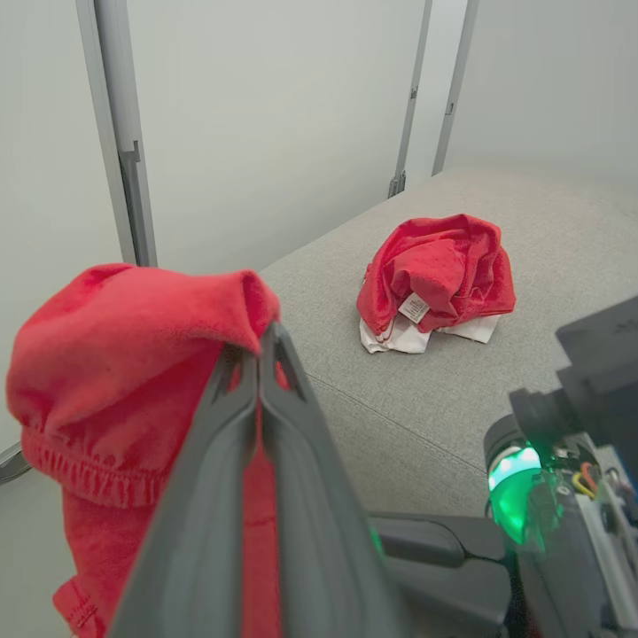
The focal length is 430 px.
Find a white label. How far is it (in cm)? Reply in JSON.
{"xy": [416, 307], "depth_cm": 46.0}
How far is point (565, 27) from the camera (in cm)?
104.1
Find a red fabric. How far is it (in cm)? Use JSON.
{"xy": [439, 260], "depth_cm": 43.0}
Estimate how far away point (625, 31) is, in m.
0.958
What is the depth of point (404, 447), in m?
0.410
